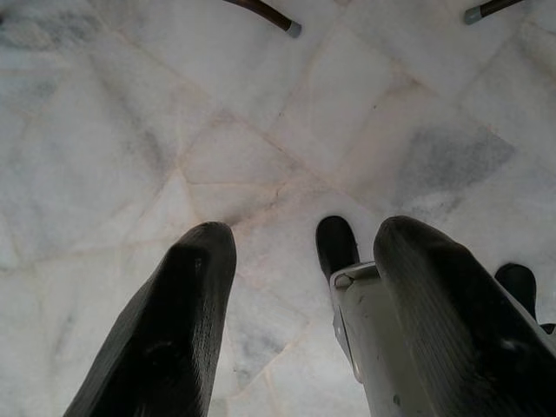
The depth of the surface at (x=342, y=95) is 66 centimetres.
The depth of the surface at (x=523, y=254) is 63 centimetres.
From where the picture was taken, the surface at (x=488, y=283) is about 7 centimetres away.
distance from the surface at (x=149, y=288) to the surface at (x=103, y=314) is roughly 73 centimetres
